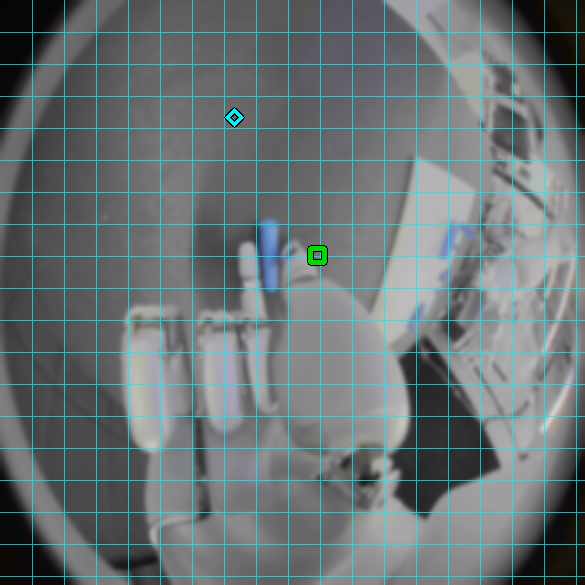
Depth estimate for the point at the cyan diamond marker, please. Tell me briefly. Looks like 8.2cm.
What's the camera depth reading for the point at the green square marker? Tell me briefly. Roughly 16.8cm.
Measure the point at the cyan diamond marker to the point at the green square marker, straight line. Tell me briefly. It's about 12.5cm.
